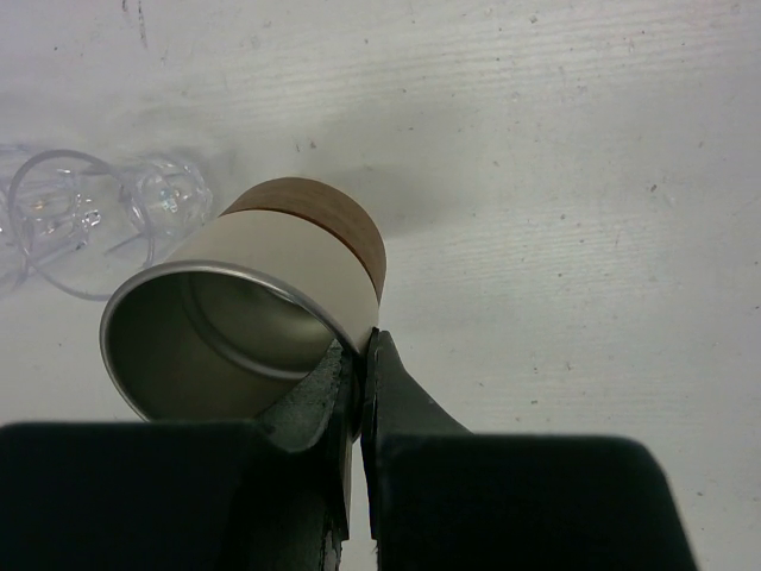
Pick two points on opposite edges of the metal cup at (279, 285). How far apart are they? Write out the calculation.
Actual span: about 9.7 cm
Edges: (115, 382), (377, 229)
Apparent span = sqrt((377 - 115)^2 + (382 - 229)^2) = 303 px
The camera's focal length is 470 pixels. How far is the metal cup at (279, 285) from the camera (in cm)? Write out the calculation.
Depth = focal length * actual span / apparent span = 470 * 9.7 / 303 = 15.0 cm
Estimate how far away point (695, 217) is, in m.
0.227
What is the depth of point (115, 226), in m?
0.266
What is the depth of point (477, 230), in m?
0.242
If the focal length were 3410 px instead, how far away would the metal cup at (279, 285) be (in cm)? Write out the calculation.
Depth = focal length * actual span / apparent span = 3410 * 9.7 / 303 = 109.2 cm
